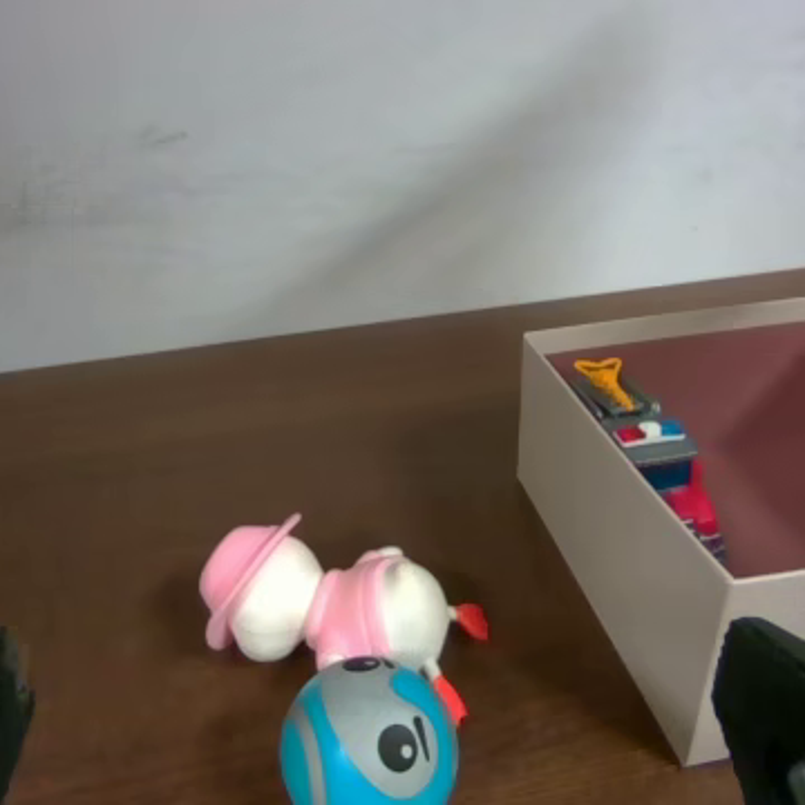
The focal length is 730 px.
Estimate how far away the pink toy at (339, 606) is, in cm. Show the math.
True size ≈ 10.4 cm
Edge pixels: (204, 566), (444, 638)
Size in the image = √((444 − 204)² + (638 − 566)²) = 251 px
Depth = focal length × true size / size in the image = 730 × 10.4 / 251 = 30.2 cm
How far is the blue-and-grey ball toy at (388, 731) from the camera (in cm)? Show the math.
True size ≈ 5.5 cm
Edge pixels: (282, 731), (452, 731)
Size in the image = 452 − 282 = 170 px
Depth = focal length × true size / size in the image = 730 × 5.5 / 170 = 23.6 cm
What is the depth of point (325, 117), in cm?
55.8
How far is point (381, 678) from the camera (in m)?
0.23
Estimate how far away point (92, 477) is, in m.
0.46
